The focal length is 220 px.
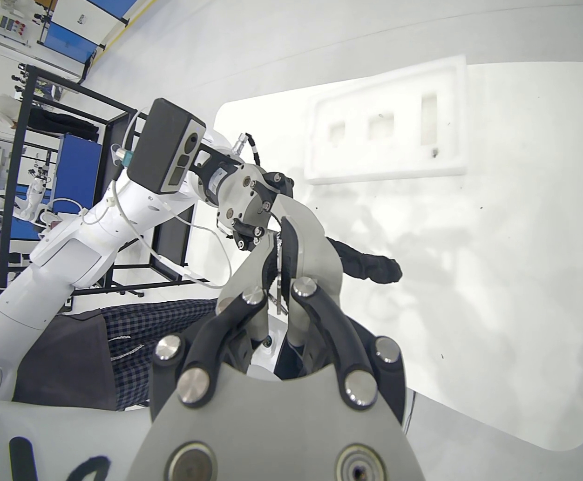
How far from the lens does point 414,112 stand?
0.393m

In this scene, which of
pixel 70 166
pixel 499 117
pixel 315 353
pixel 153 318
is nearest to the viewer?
pixel 315 353

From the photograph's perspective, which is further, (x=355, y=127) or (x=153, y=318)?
(x=153, y=318)

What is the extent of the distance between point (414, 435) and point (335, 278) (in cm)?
126.8

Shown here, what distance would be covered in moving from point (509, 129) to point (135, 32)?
474.0 centimetres

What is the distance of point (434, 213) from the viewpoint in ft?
1.318

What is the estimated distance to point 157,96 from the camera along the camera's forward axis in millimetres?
2283

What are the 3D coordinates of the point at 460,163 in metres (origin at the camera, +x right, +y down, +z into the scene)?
(0.271, -0.123, 0.347)

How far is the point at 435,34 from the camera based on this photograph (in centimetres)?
92.5

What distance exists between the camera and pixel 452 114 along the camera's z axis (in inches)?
14.06

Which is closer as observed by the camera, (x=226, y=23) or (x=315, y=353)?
(x=315, y=353)

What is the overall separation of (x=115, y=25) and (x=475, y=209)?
18.340ft

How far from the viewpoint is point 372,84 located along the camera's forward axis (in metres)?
0.430

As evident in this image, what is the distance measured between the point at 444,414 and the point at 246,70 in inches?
90.61

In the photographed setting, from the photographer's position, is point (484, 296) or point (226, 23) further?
point (226, 23)

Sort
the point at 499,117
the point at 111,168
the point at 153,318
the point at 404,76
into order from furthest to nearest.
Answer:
the point at 111,168, the point at 153,318, the point at 404,76, the point at 499,117

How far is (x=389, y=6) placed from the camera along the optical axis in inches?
41.11

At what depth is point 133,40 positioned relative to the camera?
9.541ft

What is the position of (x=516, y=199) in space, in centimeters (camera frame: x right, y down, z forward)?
(35.8, -6.5, 33.7)

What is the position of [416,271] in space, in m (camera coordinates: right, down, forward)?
(0.230, 0.058, 0.415)

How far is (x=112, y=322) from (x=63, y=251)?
47.6cm

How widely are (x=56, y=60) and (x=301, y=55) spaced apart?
17.791 ft

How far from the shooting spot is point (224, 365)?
2.53 inches
